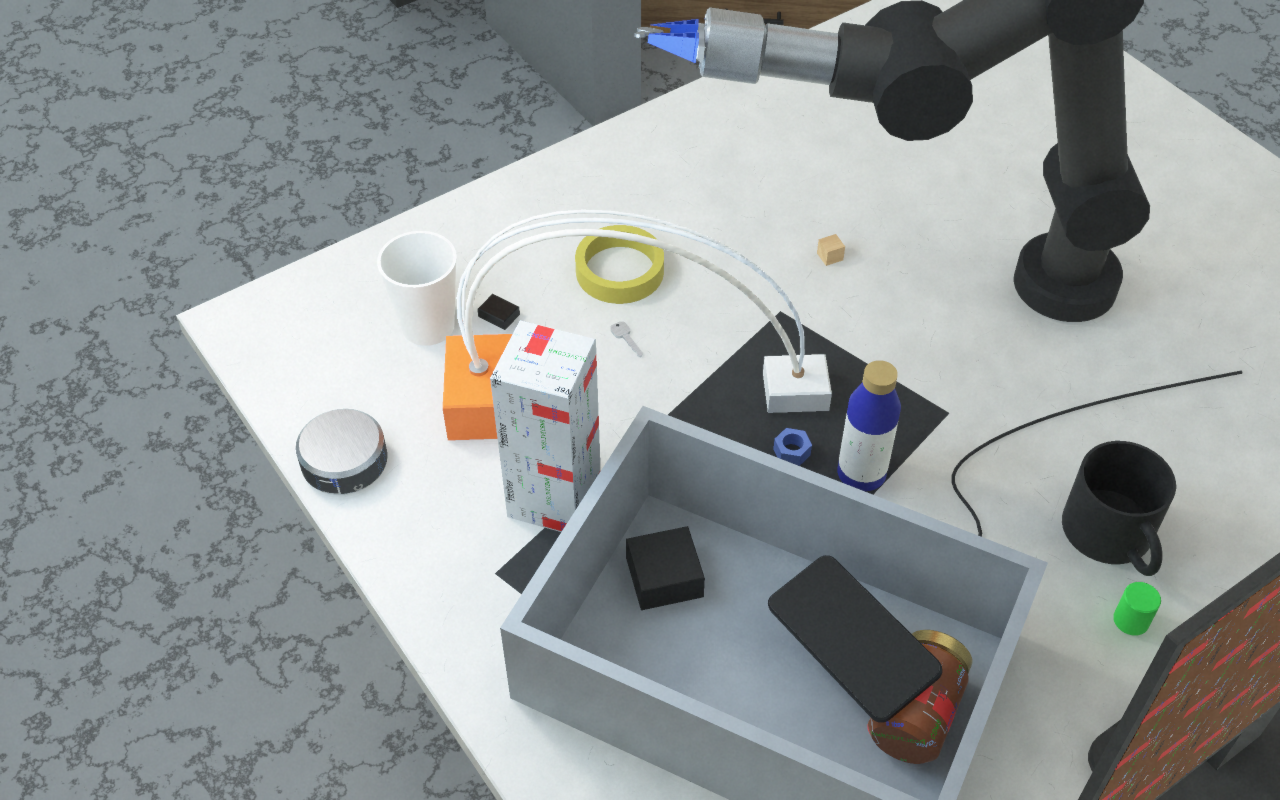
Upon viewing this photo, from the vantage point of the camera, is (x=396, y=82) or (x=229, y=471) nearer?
(x=229, y=471)

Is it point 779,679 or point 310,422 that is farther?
point 310,422

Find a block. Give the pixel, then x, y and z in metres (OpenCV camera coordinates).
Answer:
[665, 568], at (0.023, 0.152, 1.339)

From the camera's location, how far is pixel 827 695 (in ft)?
4.254

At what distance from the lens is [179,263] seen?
268.9cm

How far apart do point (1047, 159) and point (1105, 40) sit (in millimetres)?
215

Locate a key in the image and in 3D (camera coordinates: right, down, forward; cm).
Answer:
(624, 334), at (-1.6, -6.9, 156.4)

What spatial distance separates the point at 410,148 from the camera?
9.469 feet

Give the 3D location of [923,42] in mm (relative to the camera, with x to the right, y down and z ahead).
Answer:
(243, -306, 1270)

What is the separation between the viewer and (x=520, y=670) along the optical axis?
1.247m

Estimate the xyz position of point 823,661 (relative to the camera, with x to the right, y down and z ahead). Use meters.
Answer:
(0.155, 0.221, 1.251)

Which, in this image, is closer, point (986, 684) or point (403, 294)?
point (986, 684)

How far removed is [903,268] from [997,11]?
1.327 feet

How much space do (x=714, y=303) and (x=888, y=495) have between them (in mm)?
300

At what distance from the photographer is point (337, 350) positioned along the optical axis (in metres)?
1.555

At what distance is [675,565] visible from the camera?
4.401 ft

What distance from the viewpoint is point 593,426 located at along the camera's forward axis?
1360mm

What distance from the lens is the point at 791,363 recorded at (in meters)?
1.502

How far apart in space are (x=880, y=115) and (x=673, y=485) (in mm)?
389
